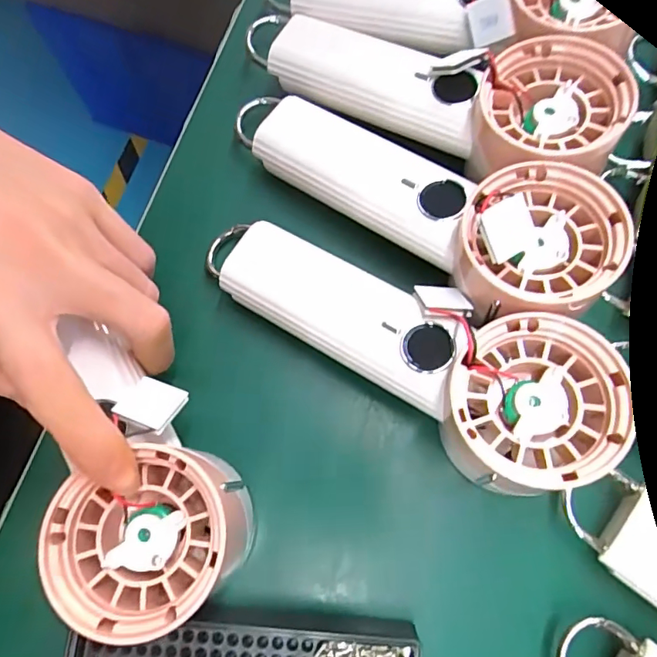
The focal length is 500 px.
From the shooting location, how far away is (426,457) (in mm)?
233

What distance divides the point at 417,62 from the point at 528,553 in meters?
0.24

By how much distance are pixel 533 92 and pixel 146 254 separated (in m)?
0.19

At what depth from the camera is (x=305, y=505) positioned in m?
0.24

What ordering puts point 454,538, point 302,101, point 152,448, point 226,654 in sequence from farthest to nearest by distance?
point 302,101, point 454,538, point 226,654, point 152,448

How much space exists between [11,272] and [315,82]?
174 mm

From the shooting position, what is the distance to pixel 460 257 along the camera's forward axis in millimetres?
214

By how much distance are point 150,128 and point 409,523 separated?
1.14 m

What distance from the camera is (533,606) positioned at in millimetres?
215

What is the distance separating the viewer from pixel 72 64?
1070 millimetres

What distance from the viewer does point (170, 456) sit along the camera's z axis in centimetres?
18.0

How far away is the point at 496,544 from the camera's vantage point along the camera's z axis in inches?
8.83

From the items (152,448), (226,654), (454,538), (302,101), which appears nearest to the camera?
(152,448)

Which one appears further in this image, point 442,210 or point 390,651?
point 442,210

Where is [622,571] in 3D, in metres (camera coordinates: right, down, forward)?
(0.117, 0.097, 0.201)

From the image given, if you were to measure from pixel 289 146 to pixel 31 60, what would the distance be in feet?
3.83

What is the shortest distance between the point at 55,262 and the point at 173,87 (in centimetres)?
95.2

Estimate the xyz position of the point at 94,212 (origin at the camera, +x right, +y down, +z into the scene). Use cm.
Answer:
(-9.5, -4.7, 20.5)

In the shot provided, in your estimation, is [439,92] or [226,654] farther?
[439,92]

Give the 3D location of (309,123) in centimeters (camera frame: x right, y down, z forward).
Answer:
(-0.9, -10.2, 25.2)

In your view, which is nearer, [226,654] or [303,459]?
[226,654]

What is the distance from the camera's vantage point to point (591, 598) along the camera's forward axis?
0.21 metres

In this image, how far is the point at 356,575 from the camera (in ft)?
0.76
